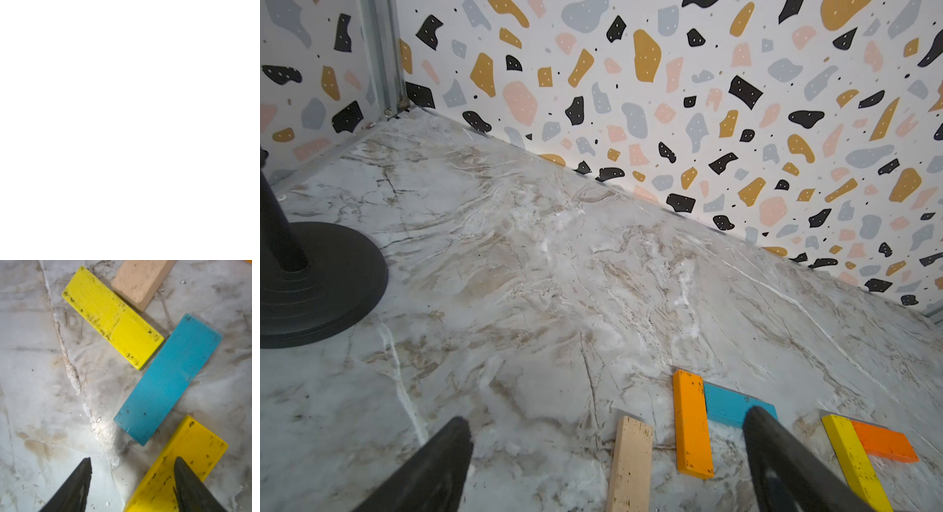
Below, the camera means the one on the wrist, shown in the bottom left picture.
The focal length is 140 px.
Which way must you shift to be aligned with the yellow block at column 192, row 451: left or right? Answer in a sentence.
The yellow block at column 192, row 451 is positioned to the gripper's right.

